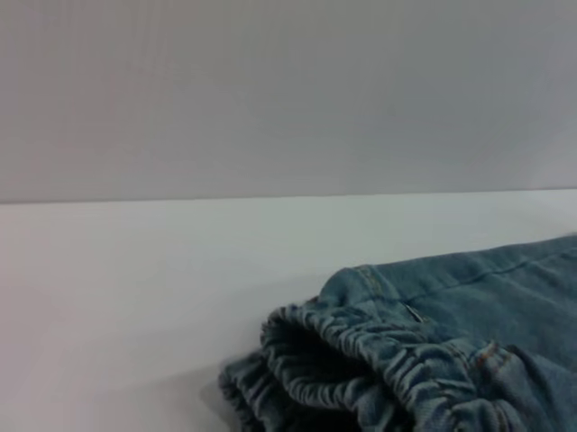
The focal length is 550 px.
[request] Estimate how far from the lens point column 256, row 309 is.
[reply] Roughly 32.9 cm.
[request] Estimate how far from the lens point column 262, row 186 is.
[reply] Roughly 42.8 cm.
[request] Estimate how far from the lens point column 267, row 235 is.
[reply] Roughly 39.9 cm.
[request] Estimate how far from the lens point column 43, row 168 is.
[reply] Roughly 32.6 cm.
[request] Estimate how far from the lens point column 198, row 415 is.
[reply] Roughly 25.3 cm.
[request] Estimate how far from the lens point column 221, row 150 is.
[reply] Roughly 38.3 cm.
